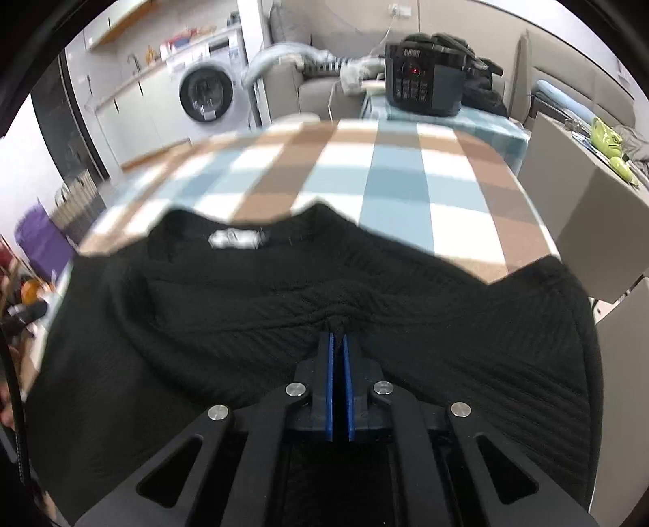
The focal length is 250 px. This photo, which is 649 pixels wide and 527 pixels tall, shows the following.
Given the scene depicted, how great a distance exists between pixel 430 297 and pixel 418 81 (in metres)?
0.778

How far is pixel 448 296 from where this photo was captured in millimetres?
155

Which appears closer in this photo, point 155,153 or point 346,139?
point 346,139

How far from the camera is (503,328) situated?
13.3 cm

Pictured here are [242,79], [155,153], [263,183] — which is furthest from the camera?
[155,153]

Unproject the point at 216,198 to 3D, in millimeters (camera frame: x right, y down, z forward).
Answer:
(-149, -101, 278)

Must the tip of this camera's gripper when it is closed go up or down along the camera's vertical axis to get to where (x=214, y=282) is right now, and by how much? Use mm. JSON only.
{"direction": "up", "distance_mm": 33}

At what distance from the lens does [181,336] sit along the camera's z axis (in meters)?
0.144

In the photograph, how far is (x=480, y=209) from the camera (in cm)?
22.3

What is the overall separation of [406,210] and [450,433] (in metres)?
0.207

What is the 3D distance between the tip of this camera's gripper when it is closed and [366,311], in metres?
0.030

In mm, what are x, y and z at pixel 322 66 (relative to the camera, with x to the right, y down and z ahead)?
(-83, -1387, 1194)

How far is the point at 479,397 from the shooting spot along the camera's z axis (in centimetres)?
10.7

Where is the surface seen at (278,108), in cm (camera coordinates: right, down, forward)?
(-36.2, -109.7, 131.3)

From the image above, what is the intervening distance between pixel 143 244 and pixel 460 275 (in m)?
0.309

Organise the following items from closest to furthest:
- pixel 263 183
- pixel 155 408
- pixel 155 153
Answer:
pixel 155 408
pixel 263 183
pixel 155 153

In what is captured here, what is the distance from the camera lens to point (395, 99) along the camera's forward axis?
26.03 inches

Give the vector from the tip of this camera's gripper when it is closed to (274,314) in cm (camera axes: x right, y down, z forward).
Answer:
(-3.8, -1.4, 2.0)

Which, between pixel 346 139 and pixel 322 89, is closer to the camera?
pixel 346 139

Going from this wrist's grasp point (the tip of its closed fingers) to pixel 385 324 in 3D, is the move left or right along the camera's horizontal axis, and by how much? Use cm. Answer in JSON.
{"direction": "right", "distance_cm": 2.9}

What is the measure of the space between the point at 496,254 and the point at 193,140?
2377mm

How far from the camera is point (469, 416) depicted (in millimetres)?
60

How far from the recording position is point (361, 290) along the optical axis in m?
0.152

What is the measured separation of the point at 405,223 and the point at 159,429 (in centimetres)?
25.0

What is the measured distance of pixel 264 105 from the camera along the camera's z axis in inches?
53.12

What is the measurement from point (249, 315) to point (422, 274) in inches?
4.71

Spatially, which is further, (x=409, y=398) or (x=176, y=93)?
(x=176, y=93)
